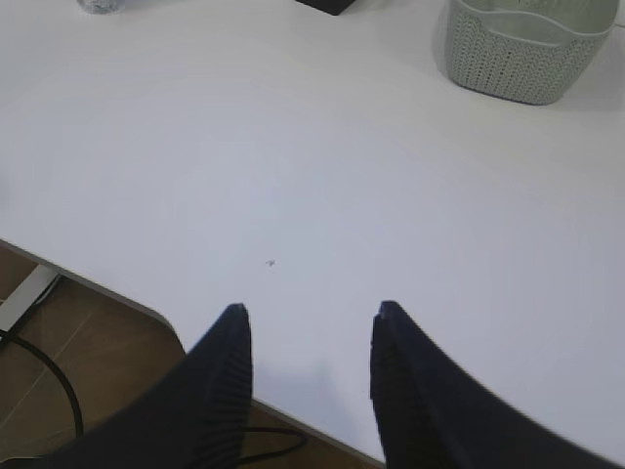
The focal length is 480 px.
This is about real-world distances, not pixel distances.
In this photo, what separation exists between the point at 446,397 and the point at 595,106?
52.8 centimetres

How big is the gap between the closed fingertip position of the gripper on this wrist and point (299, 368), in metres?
0.23

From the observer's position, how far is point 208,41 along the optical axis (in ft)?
1.85

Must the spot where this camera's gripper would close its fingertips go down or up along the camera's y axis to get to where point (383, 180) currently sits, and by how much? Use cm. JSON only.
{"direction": "up", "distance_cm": 5.8}

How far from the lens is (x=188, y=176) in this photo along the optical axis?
0.44 meters

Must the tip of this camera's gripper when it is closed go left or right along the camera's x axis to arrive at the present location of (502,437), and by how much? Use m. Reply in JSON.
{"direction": "right", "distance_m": 0.027}

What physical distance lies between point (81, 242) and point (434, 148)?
0.33 m

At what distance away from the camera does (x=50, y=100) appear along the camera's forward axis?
0.50m

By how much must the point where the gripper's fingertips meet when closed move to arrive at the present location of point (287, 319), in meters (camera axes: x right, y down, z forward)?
(-0.019, 0.051, 0.233)

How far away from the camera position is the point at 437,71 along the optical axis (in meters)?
0.54

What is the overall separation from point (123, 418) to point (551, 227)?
0.41 m

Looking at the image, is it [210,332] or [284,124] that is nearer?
[210,332]

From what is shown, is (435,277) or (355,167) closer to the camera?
(435,277)

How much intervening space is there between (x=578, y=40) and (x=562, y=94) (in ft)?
0.26

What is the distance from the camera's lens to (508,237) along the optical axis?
40.2cm

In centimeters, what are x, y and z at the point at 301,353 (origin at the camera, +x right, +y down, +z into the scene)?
(-0.9, 9.7, 33.9)

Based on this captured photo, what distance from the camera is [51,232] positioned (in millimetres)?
397

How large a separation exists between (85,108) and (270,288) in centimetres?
28.4

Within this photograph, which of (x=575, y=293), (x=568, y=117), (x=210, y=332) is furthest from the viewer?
(x=568, y=117)

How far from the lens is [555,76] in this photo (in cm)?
46.8

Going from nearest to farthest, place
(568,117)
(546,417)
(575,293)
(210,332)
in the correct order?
1. (210,332)
2. (546,417)
3. (575,293)
4. (568,117)

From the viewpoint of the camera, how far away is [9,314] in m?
1.17

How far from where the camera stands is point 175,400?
77 millimetres

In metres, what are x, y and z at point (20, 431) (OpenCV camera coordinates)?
(-0.640, 0.468, 1.047)

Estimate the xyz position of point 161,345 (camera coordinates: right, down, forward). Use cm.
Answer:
(-36.8, 31.2, 116.0)

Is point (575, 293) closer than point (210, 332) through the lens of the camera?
No

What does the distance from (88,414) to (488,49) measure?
42.35 inches
